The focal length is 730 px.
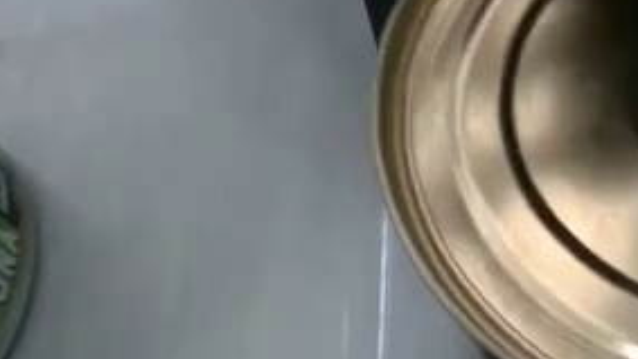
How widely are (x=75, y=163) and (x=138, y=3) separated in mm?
42

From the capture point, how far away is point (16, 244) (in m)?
0.139

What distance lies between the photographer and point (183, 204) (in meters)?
0.142

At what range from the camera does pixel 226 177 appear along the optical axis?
0.142 meters

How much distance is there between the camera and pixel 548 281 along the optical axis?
7.3cm

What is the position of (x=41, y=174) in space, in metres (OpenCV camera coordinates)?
(-0.056, 0.000, 0.156)

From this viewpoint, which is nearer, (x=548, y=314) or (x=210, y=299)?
(x=548, y=314)

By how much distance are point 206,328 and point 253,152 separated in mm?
36

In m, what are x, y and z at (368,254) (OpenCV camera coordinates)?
(0.009, 0.013, 0.125)

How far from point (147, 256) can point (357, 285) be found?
4.1cm

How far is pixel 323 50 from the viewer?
15.1 centimetres

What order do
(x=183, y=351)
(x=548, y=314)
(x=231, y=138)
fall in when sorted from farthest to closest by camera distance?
(x=231, y=138)
(x=183, y=351)
(x=548, y=314)

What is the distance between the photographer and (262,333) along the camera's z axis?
4.86 inches

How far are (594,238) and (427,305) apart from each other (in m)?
0.046

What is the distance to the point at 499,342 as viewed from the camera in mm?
70

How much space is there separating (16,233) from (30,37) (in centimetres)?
5.9

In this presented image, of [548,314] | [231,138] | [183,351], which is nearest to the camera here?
[548,314]

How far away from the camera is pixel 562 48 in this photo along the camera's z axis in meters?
0.087

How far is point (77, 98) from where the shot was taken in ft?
0.540

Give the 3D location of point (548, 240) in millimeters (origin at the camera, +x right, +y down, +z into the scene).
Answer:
(24, 6, 76)

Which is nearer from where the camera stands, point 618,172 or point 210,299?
point 618,172

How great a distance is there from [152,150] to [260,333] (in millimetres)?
48

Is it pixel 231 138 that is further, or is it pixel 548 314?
pixel 231 138
